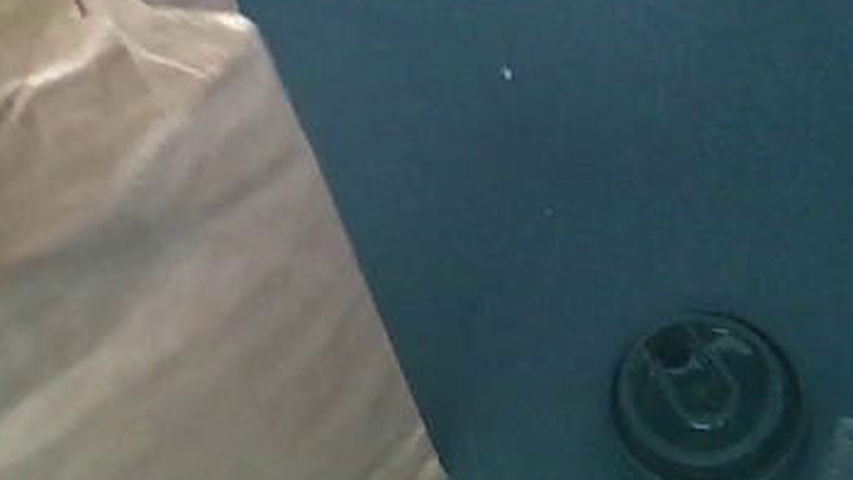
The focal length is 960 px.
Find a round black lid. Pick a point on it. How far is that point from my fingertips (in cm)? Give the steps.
Where the fingertips would meet: at (378, 476), depth: about 9.6 cm
Round black lid: at (710, 408), depth: about 41.7 cm
Ahead = object depth - fingertip depth = 41.7 - 9.6 = 32.1 cm
Right of the fingertips: about 15.5 cm
Down from the fingertips: about 8.2 cm
Total distance = sqrt(ahead^2 + right^2 + down^2) = sqrt(32.1^2 + 15.5^2 + 8.2^2) = 36.6 cm
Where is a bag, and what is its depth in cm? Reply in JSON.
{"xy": [71, 249], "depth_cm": 21.6}
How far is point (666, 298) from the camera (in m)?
0.50
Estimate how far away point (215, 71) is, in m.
0.23
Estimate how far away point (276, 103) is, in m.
0.25
